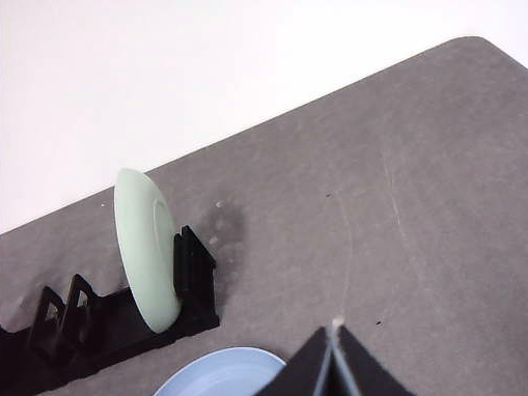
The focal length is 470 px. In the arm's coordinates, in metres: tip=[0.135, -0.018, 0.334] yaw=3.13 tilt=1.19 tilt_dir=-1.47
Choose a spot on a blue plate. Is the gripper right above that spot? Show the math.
Blue plate: at (206, 389)
Spot straight below the gripper: below the picture
Gap right in the picture ≈ -0.232 m
Gap up in the picture ≈ 0.188 m
Picture right, in the arm's axes = (cos(yaw), sin(yaw)) = (cos(3.13), sin(3.13)) = (-1.000, 0.012)
Picture up, in the arm's axes = (-sin(yaw), cos(yaw)) = (-0.012, -1.000)
Move = gap right × picture right + gap up × picture up = -0.232 × (-1.000, 0.012) + 0.188 × (-0.012, -1.000) = (0.230, -0.191) m
Goal = tip + move = (0.135, -0.018) + (0.230, -0.191) = (0.365, -0.209) m
Distance to move = √(0.230² + (-0.191)²) = 0.299 m
Lined up (within 0.02 m)? 0.299 ≥ 0.02, so no
